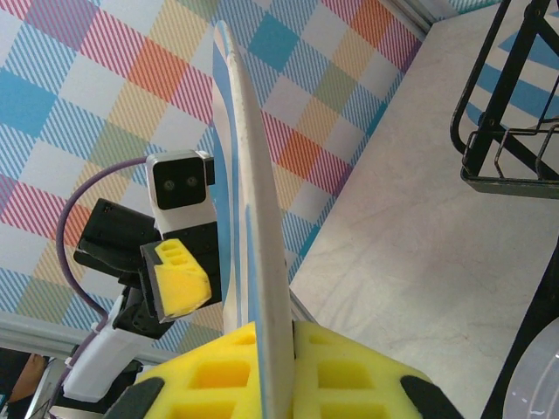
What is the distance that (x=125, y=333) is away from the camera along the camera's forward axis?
15.73 inches

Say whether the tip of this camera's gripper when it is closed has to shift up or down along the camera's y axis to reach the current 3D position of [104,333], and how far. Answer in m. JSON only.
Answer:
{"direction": "down", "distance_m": 0.115}

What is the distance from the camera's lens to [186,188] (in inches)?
10.91

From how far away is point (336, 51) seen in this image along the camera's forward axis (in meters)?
0.774

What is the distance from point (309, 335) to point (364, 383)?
1.8 centimetres

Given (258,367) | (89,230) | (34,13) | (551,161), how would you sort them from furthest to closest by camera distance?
(34,13), (551,161), (89,230), (258,367)

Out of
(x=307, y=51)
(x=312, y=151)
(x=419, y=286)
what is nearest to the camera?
(x=419, y=286)

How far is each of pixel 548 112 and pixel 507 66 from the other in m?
0.284

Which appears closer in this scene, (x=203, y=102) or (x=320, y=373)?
(x=320, y=373)

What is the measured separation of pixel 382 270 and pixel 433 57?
1.559 feet

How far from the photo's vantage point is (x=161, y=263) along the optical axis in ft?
0.738

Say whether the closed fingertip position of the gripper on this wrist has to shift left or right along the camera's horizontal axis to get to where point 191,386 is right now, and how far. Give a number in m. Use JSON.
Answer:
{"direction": "left", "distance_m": 0.017}

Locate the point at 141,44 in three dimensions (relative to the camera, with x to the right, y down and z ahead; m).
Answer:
(-0.253, -0.312, 0.641)

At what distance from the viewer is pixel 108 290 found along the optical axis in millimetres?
742

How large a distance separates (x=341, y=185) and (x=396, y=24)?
40.2 cm

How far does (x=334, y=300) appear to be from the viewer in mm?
679

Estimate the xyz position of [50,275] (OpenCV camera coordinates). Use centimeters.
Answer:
(-45.9, 13.2, 69.3)

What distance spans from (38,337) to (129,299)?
1.582ft

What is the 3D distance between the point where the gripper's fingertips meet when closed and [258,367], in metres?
0.029

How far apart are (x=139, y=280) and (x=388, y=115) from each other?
0.651m

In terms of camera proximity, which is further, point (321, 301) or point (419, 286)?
point (321, 301)

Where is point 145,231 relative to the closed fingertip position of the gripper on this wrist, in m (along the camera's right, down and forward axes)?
(-0.130, -0.014, 0.245)

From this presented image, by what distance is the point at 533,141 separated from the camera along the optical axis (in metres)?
0.473

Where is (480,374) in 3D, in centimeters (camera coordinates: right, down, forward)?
(24.8, 19.9, 41.1)

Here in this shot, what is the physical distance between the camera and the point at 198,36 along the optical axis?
67.0 cm

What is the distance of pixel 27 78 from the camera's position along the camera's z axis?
597mm

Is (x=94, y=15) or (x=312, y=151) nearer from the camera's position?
(x=94, y=15)
